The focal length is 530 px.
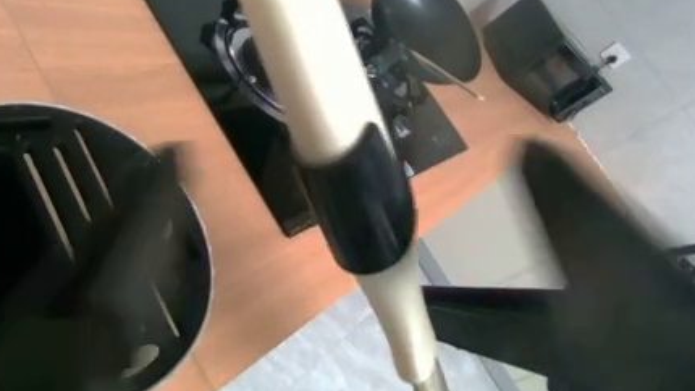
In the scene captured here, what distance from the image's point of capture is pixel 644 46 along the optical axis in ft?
4.936

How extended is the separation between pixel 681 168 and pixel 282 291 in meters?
1.407

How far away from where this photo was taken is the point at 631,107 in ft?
5.083

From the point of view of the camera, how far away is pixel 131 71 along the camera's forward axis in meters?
0.586

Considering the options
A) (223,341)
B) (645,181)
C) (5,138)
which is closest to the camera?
(5,138)

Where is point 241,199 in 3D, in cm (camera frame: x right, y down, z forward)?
(-12.0, 0.4, 59.1)

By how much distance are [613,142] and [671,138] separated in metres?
0.145

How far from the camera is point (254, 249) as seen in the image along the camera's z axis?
568mm

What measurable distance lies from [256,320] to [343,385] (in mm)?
1262

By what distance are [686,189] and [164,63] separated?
1482mm

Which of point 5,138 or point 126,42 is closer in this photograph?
point 5,138

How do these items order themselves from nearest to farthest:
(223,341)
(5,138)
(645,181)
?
(5,138), (223,341), (645,181)

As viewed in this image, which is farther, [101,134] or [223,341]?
[223,341]

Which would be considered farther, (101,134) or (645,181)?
(645,181)

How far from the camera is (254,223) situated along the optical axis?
23.04 inches

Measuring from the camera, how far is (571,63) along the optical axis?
1460 millimetres

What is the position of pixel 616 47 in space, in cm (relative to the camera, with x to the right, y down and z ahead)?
(76.7, -42.4, 152.8)

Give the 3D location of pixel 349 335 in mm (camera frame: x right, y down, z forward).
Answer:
(6, 464, 1774)

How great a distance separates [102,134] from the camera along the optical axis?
0.829 feet

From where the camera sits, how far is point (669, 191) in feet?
5.062

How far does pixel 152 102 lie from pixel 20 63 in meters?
0.141

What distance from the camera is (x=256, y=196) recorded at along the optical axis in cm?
60.4

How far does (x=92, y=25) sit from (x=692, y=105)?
1534 mm
